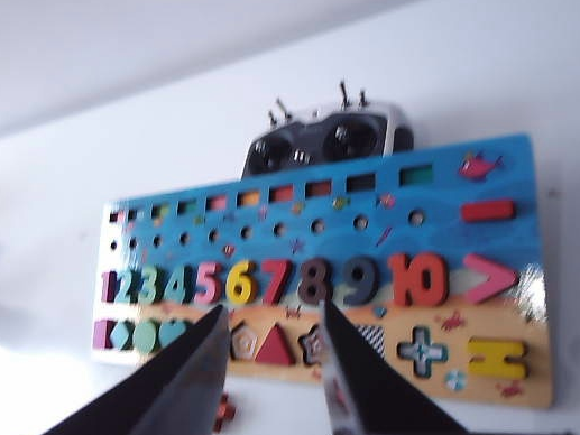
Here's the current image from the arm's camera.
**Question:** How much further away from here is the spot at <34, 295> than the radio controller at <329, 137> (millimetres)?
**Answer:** 248 millimeters

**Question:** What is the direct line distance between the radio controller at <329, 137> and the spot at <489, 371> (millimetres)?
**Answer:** 237 millimeters

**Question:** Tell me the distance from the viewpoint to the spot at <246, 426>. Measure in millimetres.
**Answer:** 406 millimeters

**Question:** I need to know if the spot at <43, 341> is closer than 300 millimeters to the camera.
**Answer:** no

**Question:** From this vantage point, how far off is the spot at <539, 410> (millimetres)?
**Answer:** 298 millimeters

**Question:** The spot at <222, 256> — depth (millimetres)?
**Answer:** 462 millimeters

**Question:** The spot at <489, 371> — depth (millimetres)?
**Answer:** 309 millimeters

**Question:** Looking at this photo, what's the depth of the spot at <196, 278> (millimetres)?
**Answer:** 467 millimeters

